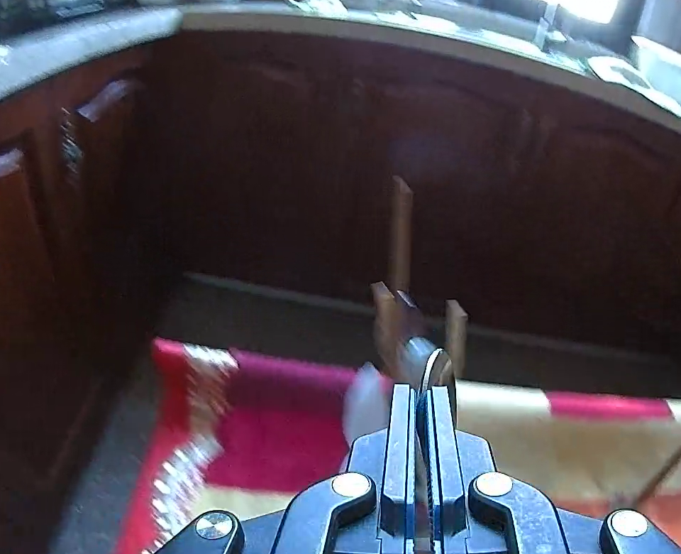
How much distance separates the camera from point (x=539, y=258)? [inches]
39.8 inches.
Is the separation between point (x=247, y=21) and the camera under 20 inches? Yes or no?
No.
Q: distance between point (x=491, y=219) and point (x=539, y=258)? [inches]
6.7 inches.
